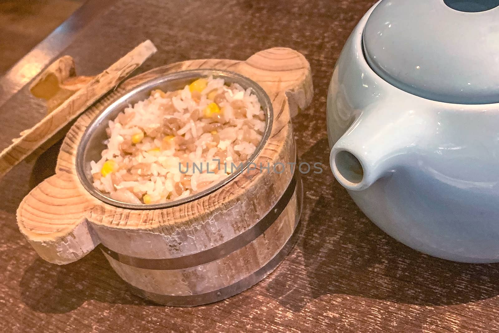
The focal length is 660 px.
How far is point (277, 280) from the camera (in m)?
0.351
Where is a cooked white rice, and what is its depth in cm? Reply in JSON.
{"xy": [178, 143], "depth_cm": 35.6}
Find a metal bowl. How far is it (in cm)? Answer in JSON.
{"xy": [142, 93], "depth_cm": 38.7}
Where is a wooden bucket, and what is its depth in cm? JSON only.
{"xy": [193, 227], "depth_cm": 30.7}
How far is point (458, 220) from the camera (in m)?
0.280
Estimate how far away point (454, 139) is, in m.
0.267
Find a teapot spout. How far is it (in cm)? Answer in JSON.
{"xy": [377, 145], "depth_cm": 26.6}
